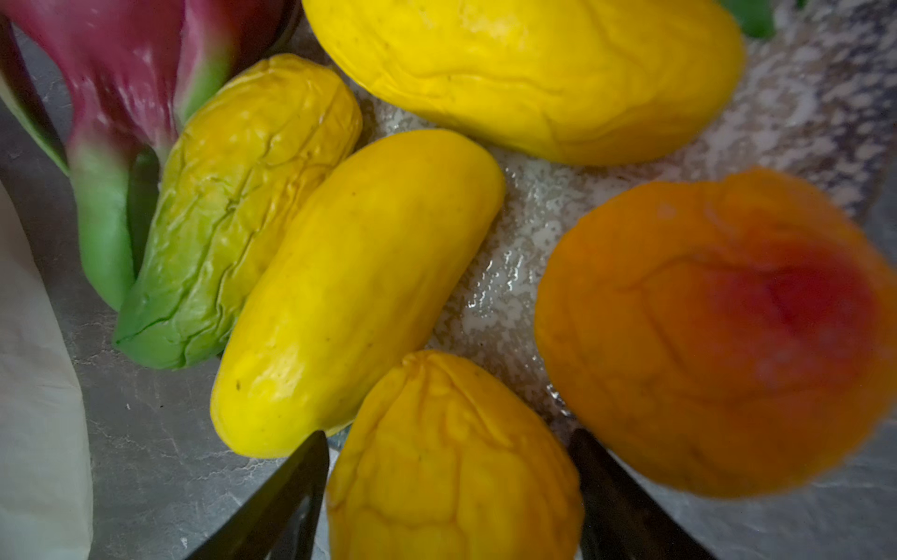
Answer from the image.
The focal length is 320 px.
Input: Towing the orange fruit at (717,302) and the yellow fruit at (580,82) away from the lens together, is the yellow fruit at (580,82) the trailing one?
[1] no
[2] yes
Output: 1
Input: In 'the yellow fruit at (580,82) is ___ the camera than the orange fruit at (717,302)', which phrase, farther from or closer to, would make the sentence wrong?
[1] farther from
[2] closer to
Output: 2
Input: Which side of the image centre is crowded by the orange fruit at (717,302), left or right?
[1] left
[2] right
Output: 2
Input: Does a push to the right in the image carry the orange fruit at (717,302) away from or toward the yellow fruit at (580,82)?
[1] away from
[2] toward
Output: 1
